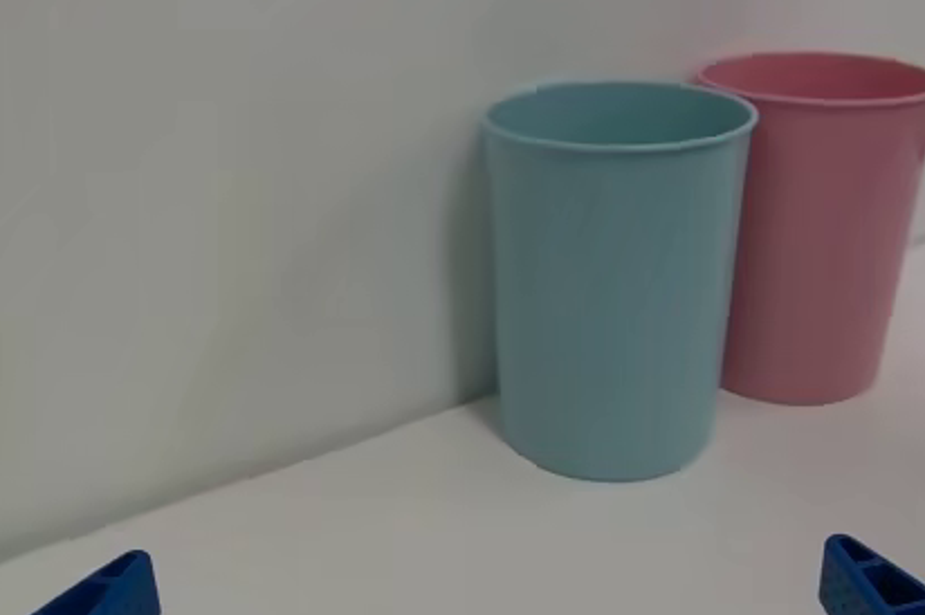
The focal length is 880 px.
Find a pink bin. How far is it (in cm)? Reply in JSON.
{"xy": [836, 169], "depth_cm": 55.6}
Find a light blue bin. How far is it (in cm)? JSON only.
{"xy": [614, 243], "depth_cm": 49.2}
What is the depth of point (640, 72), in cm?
63.1
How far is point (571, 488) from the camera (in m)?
0.564
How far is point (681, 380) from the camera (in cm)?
54.4
